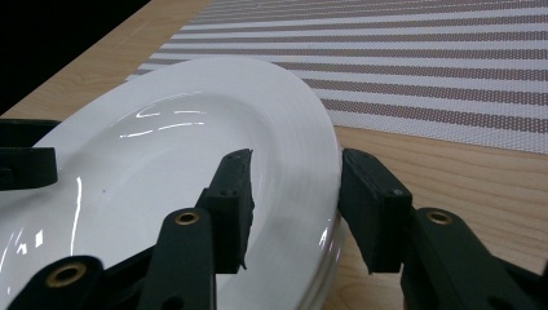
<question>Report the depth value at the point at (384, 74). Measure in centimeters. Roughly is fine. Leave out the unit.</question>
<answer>22</answer>
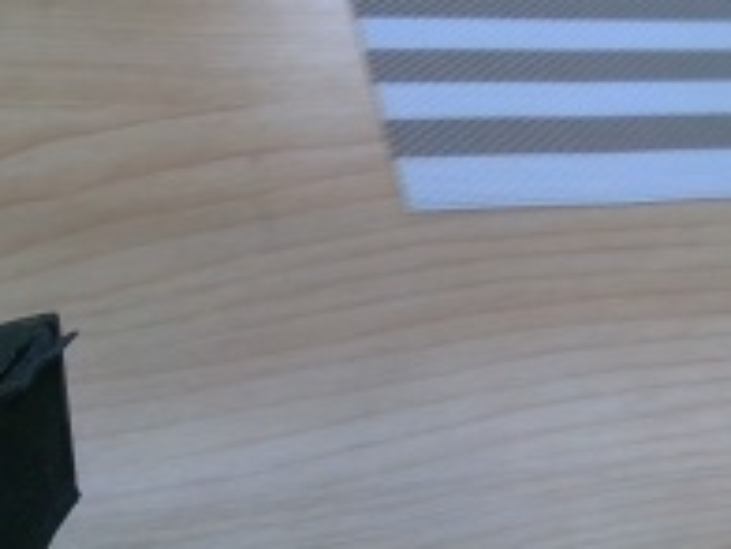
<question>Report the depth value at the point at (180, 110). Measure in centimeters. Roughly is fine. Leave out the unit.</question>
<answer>18</answer>
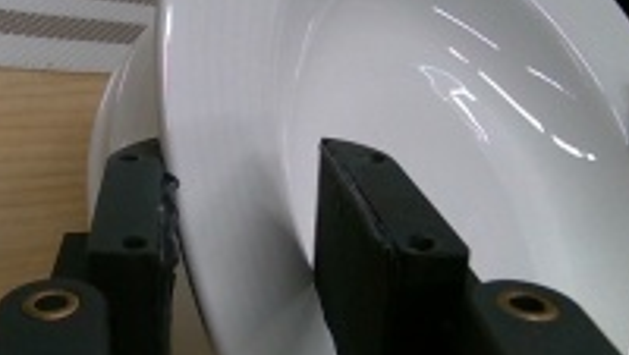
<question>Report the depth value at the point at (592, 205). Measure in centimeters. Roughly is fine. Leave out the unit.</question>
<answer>23</answer>
